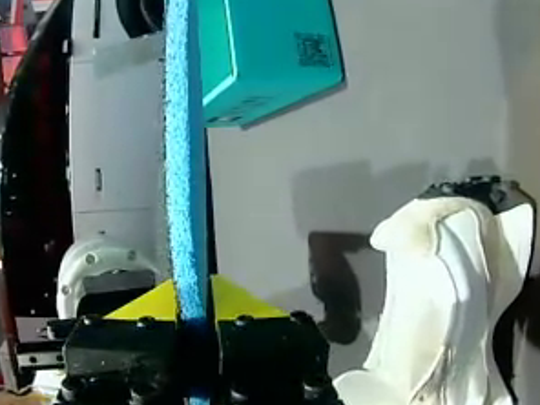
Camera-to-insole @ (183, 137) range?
roughly 9.3 cm
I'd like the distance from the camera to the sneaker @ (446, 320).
roughly 22.4 cm
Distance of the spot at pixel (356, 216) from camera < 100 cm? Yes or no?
yes
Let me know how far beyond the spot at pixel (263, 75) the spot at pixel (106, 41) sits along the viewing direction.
roughly 196.7 cm
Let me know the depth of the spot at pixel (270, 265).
roughly 71.3 cm
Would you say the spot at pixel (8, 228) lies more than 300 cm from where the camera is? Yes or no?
no
